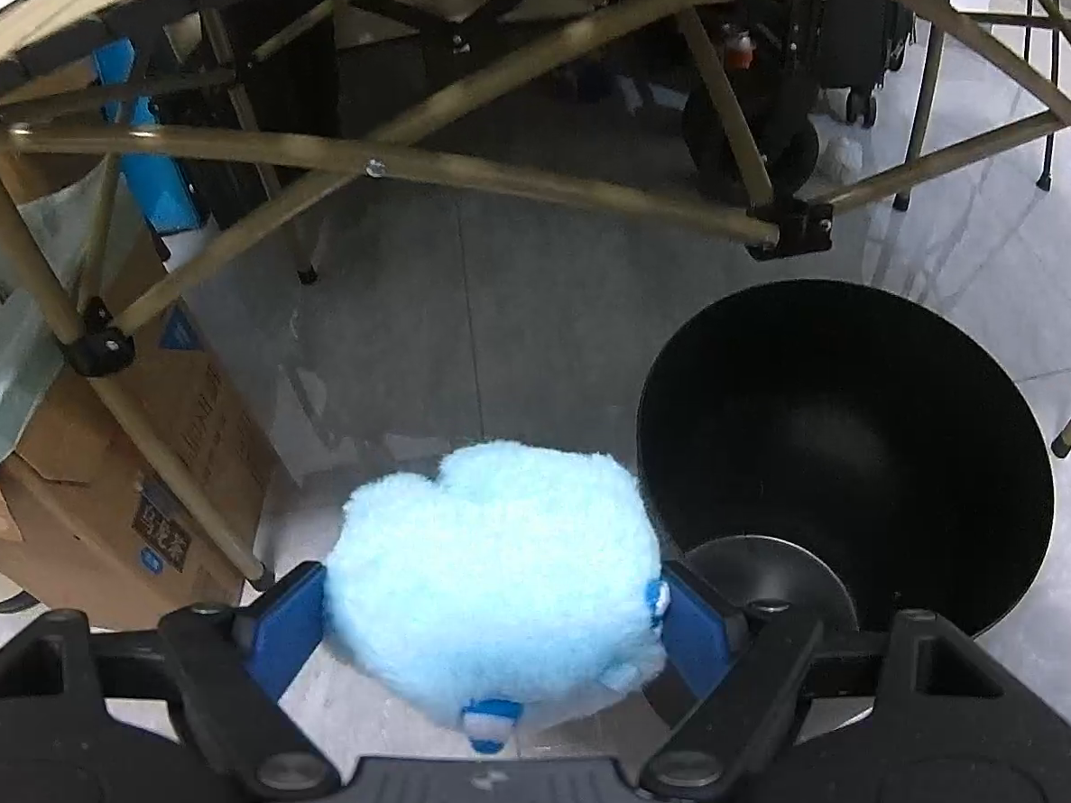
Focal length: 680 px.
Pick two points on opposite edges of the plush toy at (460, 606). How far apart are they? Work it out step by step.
True span ≈ 7.0 cm
Opposite edges: (343, 651), (655, 534)
Span in pixels = √((655 - 343)² + (651 - 534)²) = 333 px
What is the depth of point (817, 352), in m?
0.37
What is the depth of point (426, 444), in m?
0.66
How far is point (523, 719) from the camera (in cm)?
12.7
